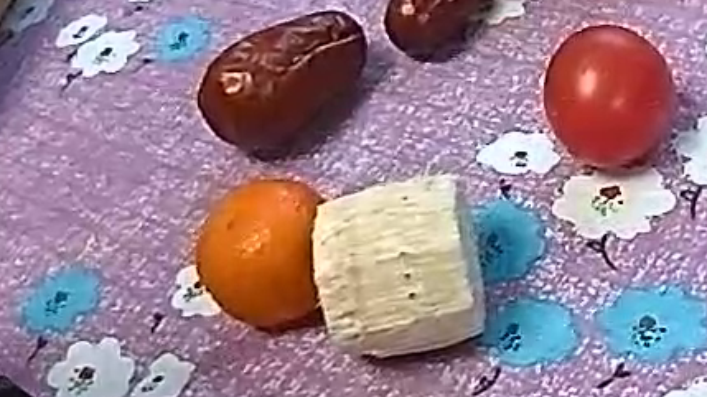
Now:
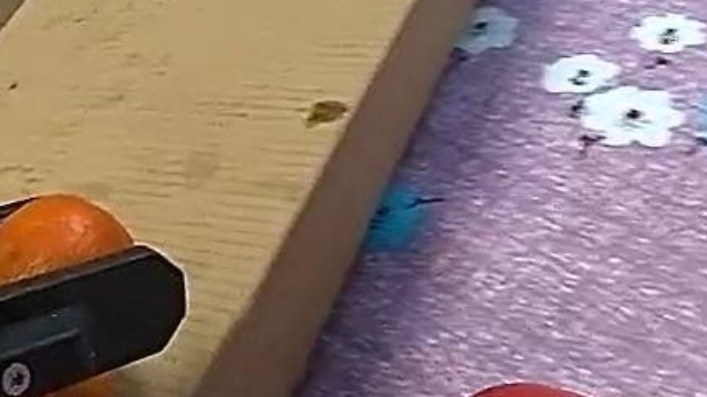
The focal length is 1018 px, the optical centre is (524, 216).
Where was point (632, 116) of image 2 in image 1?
[105, 53]
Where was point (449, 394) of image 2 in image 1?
out of view
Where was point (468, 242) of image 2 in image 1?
out of view
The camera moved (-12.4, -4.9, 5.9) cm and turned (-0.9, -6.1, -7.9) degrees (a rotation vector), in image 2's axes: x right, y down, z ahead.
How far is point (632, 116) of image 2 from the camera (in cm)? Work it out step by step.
In image 1: (105, 53)
Lens distortion: too large to triangulate
Depth by eye ≈ 26.8 cm
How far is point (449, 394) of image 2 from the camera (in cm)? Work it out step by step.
In image 1: out of view, so can't triangulate
Depth by eye ≈ 22.0 cm
